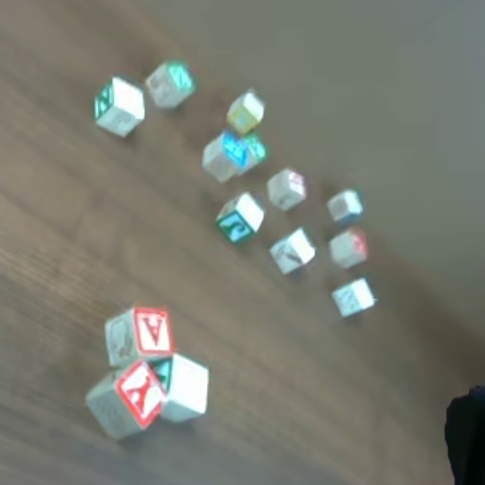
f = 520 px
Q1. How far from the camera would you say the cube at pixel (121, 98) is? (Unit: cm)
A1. I'd estimate 41.4 cm.

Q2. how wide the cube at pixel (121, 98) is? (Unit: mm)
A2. That'd be about 40 mm.

